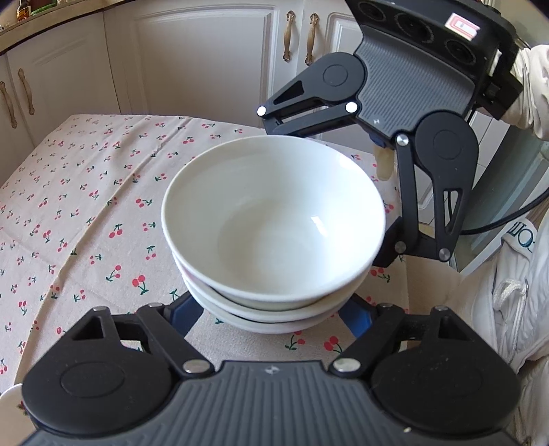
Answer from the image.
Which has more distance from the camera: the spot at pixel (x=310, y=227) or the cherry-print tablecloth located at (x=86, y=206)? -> The cherry-print tablecloth located at (x=86, y=206) is further away.
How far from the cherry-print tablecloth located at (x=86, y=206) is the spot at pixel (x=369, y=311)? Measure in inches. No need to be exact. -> Looks like 11 inches.
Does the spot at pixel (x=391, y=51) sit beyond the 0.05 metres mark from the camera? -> Yep.
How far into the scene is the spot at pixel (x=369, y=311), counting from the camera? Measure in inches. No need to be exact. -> Somewhere near 4 inches.
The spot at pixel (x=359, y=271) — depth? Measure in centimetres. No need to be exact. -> The spot at pixel (x=359, y=271) sits about 9 centimetres away.
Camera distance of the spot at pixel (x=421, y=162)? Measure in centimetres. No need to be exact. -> Depth: 12 centimetres.
